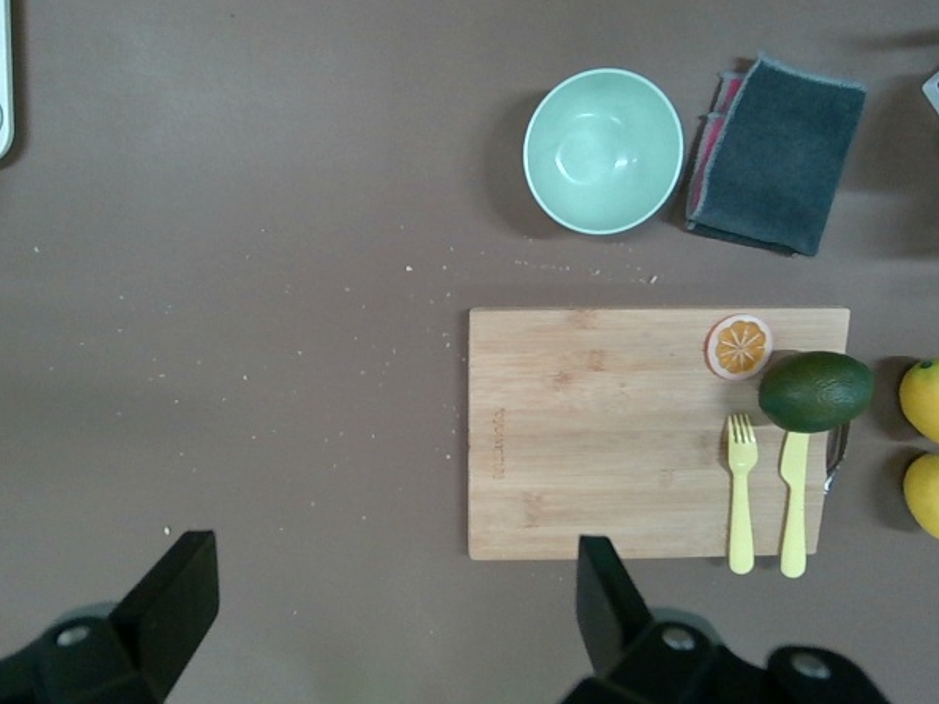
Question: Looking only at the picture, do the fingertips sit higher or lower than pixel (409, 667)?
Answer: In the picture, the fingertips appear higher than pixel (409, 667).

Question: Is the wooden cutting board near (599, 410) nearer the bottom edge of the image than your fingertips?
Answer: No.

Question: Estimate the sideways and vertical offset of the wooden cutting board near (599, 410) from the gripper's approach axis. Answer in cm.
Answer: The gripper should go 15.2 cm right and 5.7 cm down.

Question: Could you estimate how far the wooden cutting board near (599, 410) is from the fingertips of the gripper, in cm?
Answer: 40.5 cm in a straight line.

